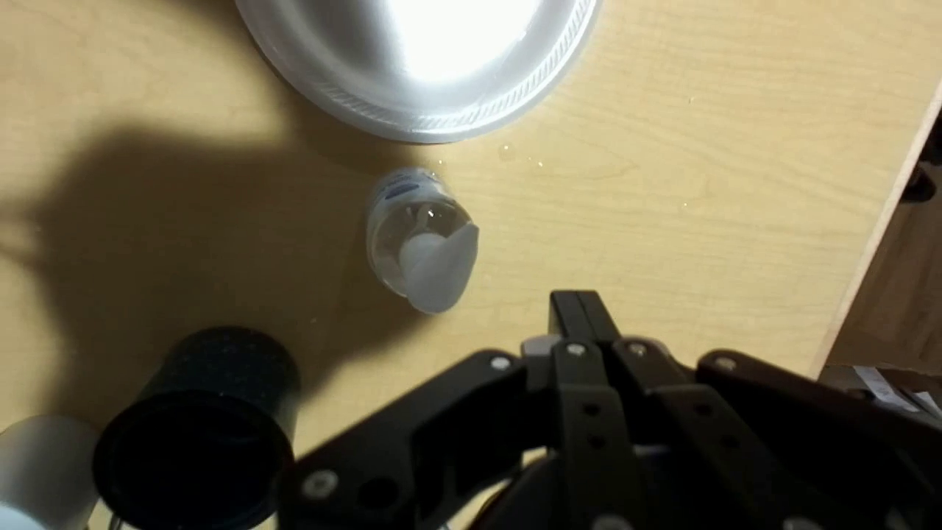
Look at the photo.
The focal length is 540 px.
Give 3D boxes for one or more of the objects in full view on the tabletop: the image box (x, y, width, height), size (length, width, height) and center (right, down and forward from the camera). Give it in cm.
1. clear plastic bottle: [366, 168, 113, 145], [5.0, 4.5, 13.9], [-3.4, -2.6, 30.1] cm

